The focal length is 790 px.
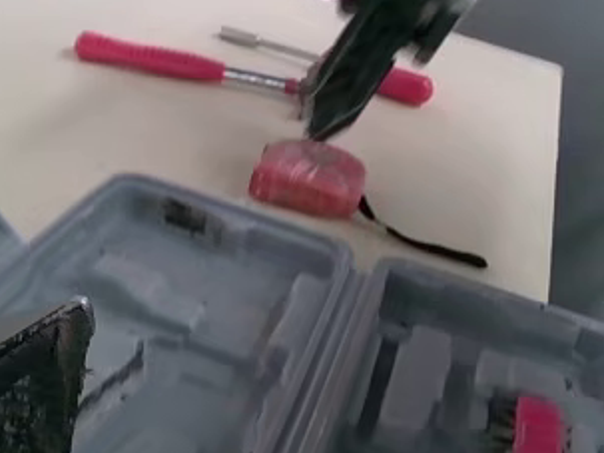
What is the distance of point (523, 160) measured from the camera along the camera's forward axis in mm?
518

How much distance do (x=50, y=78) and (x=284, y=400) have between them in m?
0.298

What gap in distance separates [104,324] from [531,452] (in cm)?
15.5

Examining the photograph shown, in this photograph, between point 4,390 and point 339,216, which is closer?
point 4,390

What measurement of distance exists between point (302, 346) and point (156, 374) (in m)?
0.053

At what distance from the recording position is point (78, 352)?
0.098 m

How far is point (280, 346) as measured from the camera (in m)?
0.283

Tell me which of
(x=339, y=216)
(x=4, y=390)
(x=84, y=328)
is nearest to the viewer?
(x=4, y=390)

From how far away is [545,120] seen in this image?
59.7cm

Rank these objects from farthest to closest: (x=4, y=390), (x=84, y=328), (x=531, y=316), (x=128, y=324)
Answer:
1. (x=531, y=316)
2. (x=128, y=324)
3. (x=84, y=328)
4. (x=4, y=390)

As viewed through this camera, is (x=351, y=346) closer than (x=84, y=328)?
No

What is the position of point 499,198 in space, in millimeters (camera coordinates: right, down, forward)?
(116, -16, 460)

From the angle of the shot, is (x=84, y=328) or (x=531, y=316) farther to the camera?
(x=531, y=316)

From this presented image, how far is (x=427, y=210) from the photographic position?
429 mm

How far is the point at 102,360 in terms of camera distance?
26.3 centimetres

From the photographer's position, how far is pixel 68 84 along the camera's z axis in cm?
47.2

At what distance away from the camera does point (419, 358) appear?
293 millimetres

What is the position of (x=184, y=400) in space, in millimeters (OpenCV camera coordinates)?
(-38, 58, 258)

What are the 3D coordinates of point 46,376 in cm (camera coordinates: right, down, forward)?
(-2.8, 1.6, 8.5)

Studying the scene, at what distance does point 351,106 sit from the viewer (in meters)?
0.390

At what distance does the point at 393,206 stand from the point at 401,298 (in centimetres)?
9.9

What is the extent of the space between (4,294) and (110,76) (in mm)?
247

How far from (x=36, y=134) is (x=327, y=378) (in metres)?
0.226
